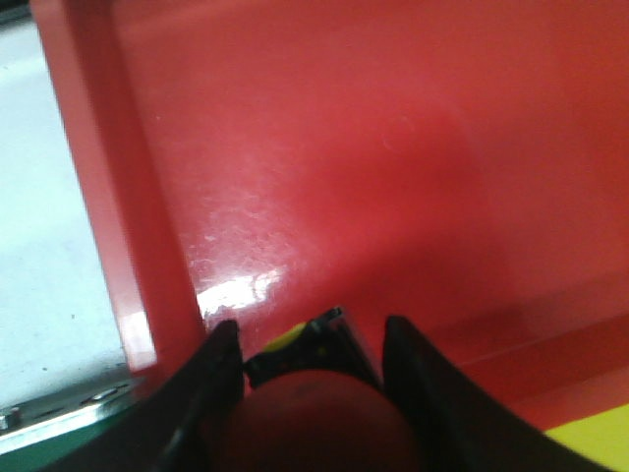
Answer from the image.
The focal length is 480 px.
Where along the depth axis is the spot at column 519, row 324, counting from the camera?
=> The distance between the lens and the spot at column 519, row 324 is 22.6 cm.
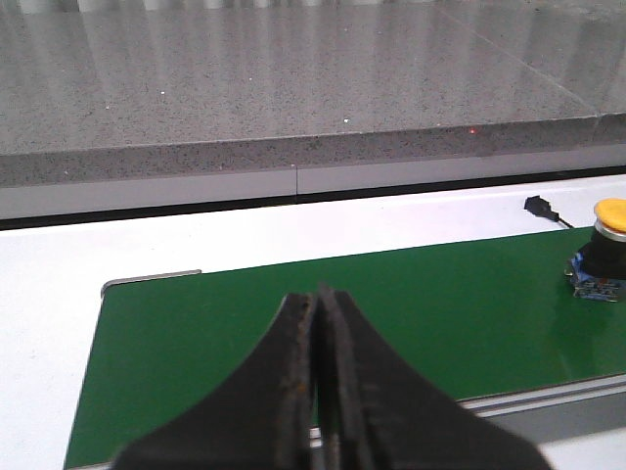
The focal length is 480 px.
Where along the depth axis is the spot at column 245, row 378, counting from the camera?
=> The distance between the lens and the spot at column 245, row 378 is 7.7 cm.
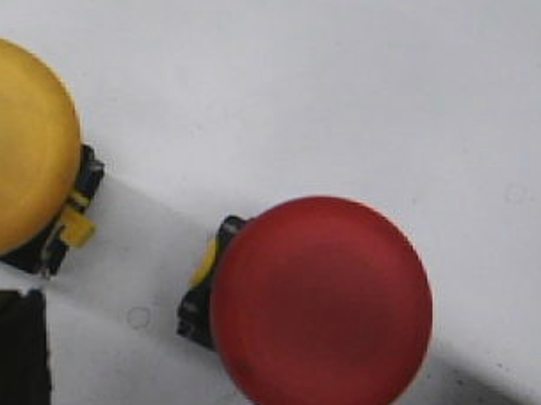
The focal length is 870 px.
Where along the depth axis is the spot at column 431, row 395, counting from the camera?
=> The distance between the lens and the spot at column 431, row 395 is 22.6 cm.
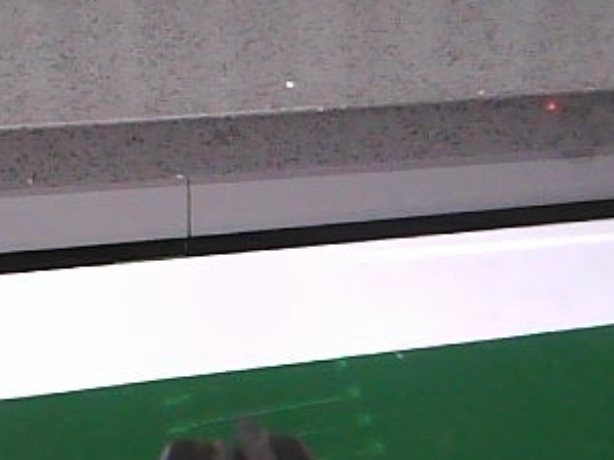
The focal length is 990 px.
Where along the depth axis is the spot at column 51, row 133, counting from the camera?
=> The distance between the lens and the spot at column 51, row 133 is 53.9 cm.
